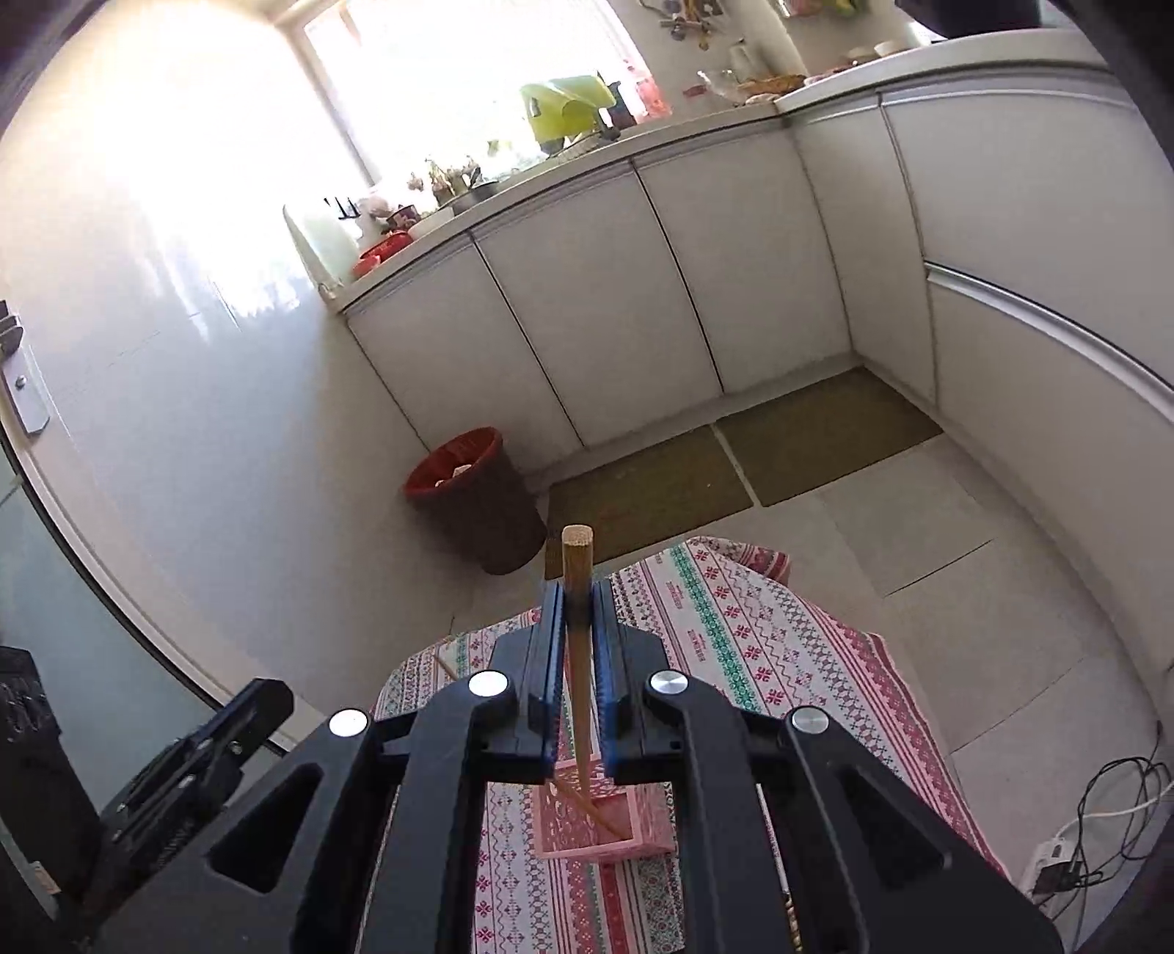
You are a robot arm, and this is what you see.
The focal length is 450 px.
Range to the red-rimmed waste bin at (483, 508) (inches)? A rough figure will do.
Looks like 39 inches.

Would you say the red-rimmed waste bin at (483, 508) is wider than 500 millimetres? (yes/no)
no

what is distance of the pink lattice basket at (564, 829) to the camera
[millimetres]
Depth: 258 millimetres.

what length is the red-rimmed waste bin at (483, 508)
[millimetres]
Roughly 365 millimetres.

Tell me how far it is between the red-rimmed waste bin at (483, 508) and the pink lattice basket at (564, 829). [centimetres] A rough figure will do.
approx 80 centimetres

